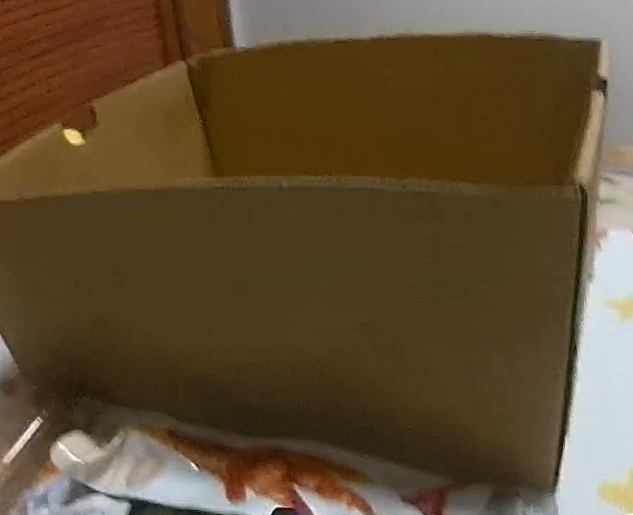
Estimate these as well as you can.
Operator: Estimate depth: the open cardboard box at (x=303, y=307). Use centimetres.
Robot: Approx. 18.8 centimetres
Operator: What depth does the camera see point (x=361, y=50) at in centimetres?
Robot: Approx. 37.7 centimetres
